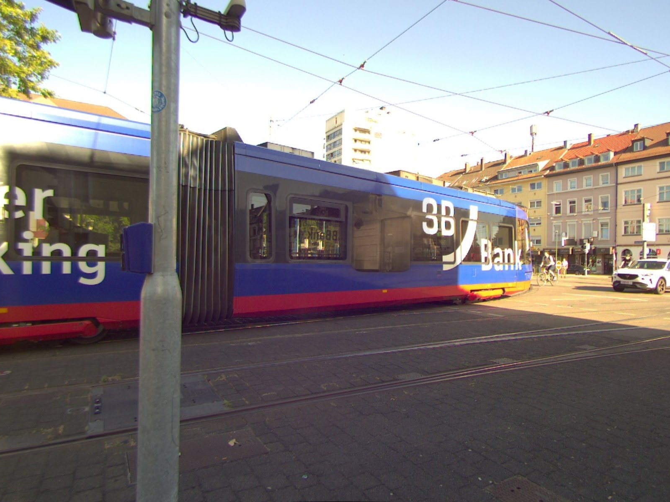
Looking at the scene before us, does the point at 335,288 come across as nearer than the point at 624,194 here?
Yes

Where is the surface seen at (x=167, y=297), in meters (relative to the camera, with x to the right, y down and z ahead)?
(-2.61, 0.70, 6.47)

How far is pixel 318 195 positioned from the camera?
845 cm

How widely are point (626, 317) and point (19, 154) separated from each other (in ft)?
39.3

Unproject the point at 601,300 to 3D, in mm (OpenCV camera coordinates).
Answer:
(8727, 1547, 13364)

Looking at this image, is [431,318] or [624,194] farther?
[624,194]

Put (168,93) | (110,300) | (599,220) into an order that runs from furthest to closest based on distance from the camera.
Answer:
(599,220)
(110,300)
(168,93)

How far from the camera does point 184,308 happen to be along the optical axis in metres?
6.62

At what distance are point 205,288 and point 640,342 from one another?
23.6ft

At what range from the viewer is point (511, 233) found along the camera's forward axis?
45.9ft

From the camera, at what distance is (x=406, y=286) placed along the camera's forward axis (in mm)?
10204

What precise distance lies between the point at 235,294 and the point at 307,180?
8.62 ft

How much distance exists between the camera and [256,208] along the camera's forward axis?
7.37 meters

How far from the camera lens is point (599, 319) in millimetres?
9144

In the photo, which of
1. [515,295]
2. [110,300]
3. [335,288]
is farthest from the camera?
[515,295]

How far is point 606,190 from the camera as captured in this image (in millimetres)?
55156

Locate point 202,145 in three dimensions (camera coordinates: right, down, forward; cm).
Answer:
(-222, -170, 697)

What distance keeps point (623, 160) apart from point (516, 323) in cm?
5796

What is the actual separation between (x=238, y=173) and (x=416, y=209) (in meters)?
4.93

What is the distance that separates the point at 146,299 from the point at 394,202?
5.97 metres

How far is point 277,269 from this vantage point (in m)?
7.69

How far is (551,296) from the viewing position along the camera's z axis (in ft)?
46.7

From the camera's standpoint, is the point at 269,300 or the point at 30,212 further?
the point at 269,300
